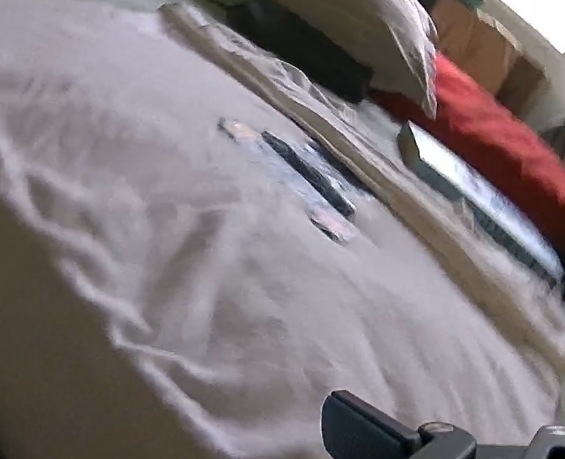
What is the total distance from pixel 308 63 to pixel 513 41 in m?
1.481

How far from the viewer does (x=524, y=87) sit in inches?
73.18

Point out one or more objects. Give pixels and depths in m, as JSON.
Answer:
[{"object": "T-shirt", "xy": [167, 239], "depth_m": 0.196}]

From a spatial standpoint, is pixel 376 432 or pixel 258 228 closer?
pixel 376 432

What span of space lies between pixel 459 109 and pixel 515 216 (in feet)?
0.934

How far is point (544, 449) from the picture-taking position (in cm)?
8.3

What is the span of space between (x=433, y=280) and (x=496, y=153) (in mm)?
615

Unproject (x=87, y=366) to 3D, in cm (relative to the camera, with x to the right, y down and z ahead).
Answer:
(-5.3, 3.8, 14.0)

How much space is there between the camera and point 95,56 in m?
0.288

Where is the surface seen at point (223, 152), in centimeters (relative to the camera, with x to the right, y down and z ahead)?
(-3.0, -4.1, 28.8)

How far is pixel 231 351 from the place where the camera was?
173 mm

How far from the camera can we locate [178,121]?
28.4 centimetres

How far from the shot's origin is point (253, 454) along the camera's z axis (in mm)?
145

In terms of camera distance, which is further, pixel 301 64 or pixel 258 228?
pixel 301 64

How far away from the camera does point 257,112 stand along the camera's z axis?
383 millimetres

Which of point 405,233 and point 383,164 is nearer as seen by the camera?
point 405,233

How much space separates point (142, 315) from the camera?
161 millimetres

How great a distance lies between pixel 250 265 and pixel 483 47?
1.897 m
